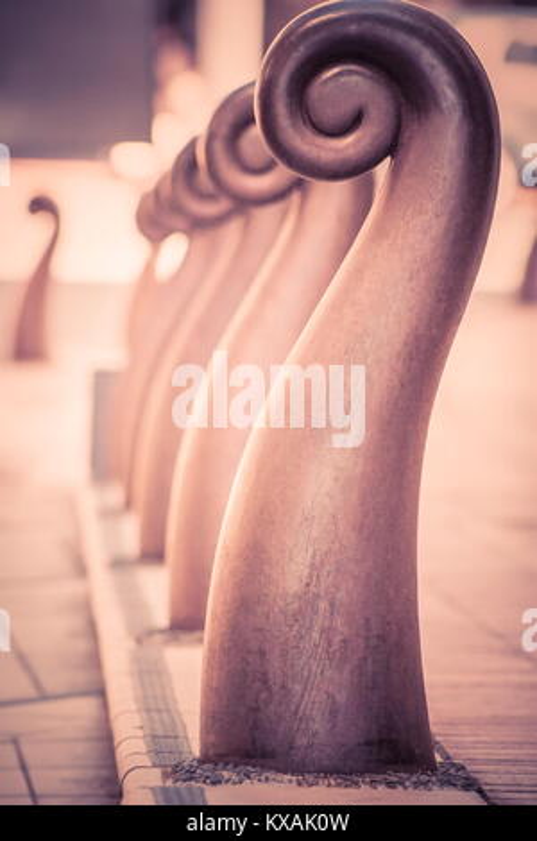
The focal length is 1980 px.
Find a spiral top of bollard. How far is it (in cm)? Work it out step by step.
Pixel: (242, 154)
Edges: (222, 102), (264, 203)
Size in pixels = sqrt((264 - 222)**2 + (203 - 102)**2) = 109 px
Physical size ~ 17.5 cm
Depth = focal length * physical size / size in pixels = 1980 * 17.5 / 109 = 317.9 cm
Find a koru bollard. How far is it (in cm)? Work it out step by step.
Pixel: (253, 346)
Edges: (170, 621), (314, 185)
Size in pixels = sqrt((314 - 170)**2 + (621 - 185)**2) = 459 px
Physical size ~ 77.3 cm
Depth = focal length * physical size / size in pixels = 1980 * 77.3 / 459 = 333.5 cm
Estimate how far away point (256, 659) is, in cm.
265.6
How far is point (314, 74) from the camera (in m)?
2.606
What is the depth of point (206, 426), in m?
3.384
